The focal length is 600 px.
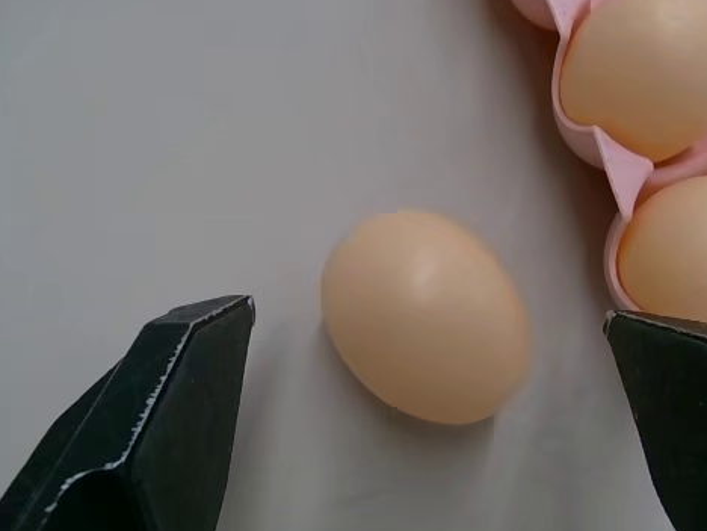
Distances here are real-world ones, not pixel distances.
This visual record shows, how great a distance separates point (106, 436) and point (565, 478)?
0.334 ft

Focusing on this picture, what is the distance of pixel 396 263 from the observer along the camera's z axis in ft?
0.369

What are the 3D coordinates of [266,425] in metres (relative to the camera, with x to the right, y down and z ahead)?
(-0.017, 0.033, 0.122)

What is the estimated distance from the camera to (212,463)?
0.080 meters

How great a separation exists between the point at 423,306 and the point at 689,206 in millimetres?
64

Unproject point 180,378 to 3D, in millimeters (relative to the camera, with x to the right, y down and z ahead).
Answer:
(-20, 13, 69)

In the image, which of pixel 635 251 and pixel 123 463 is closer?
pixel 123 463

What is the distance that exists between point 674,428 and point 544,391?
5.7cm

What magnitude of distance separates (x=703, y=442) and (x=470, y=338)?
43mm

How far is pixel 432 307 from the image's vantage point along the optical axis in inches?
4.23

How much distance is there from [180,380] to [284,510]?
59mm

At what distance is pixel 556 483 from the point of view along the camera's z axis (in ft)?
0.413

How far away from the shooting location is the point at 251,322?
0.102 metres

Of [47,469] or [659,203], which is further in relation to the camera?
[659,203]

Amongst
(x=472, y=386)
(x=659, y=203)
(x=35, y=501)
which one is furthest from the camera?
(x=659, y=203)

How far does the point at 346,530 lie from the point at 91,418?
0.070 m

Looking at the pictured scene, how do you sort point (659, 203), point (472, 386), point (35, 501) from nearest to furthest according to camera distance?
1. point (35, 501)
2. point (472, 386)
3. point (659, 203)

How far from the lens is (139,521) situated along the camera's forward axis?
6.0 cm

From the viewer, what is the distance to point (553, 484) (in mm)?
126

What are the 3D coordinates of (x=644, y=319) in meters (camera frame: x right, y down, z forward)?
(0.044, 0.008, 0.087)

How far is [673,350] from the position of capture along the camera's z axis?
78 mm

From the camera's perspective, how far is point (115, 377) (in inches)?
2.65
